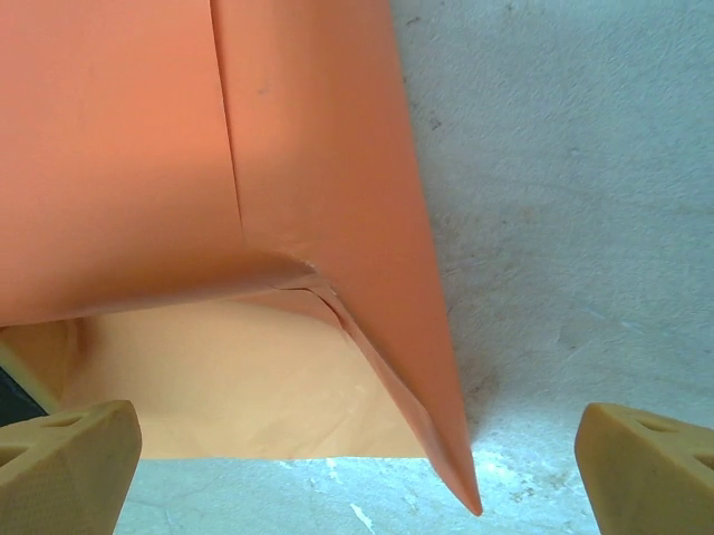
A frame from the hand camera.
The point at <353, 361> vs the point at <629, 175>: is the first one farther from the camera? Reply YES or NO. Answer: YES
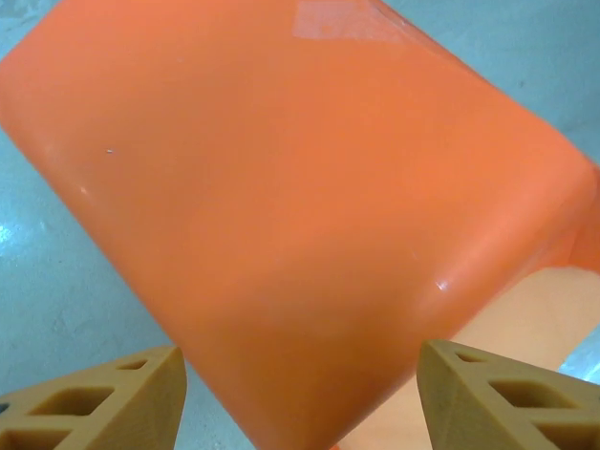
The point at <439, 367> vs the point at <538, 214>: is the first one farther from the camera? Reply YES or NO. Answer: NO
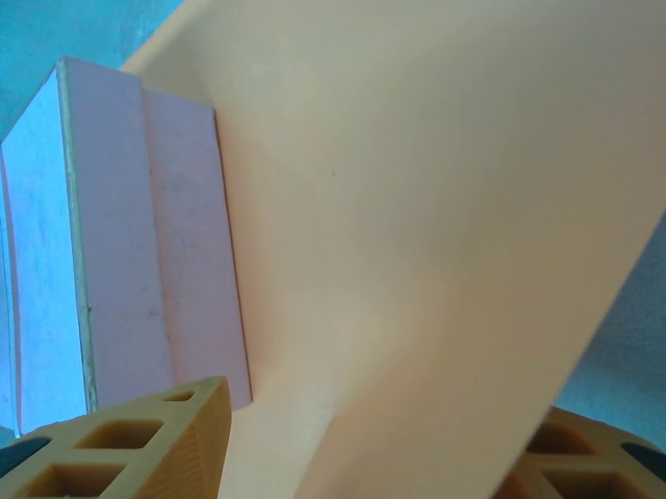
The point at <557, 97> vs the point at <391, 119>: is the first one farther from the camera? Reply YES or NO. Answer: NO
